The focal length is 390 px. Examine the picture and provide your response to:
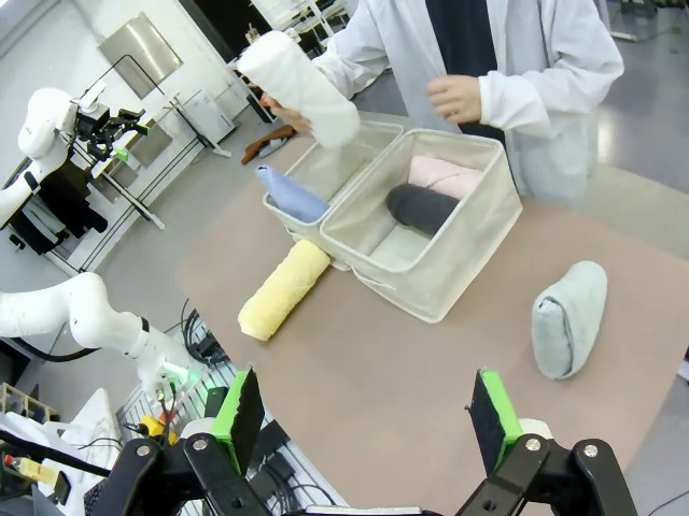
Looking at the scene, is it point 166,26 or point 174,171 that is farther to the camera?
point 174,171

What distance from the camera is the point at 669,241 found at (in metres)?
1.270

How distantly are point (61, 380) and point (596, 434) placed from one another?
407.7 centimetres

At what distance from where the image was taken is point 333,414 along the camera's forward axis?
60.6 centimetres

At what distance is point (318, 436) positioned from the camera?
0.592 m

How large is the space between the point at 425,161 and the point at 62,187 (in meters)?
3.892

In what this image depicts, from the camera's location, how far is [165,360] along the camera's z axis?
3.167ft

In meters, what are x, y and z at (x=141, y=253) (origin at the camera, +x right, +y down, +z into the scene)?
(-1.968, -0.136, 3.434)

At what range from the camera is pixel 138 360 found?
3.100 ft

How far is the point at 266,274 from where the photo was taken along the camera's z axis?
0.886 meters

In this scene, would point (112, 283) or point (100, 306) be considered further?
point (112, 283)

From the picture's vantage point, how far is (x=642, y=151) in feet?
5.050

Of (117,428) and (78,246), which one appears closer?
(117,428)

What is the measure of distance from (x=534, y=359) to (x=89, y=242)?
14.693 feet

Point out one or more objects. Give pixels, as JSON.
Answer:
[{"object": "white roll", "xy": [298, 88]}]

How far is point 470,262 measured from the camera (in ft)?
1.976

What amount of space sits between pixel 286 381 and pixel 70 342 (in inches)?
150.38

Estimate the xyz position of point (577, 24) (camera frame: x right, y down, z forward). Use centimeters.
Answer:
(35.2, -36.8, 43.3)
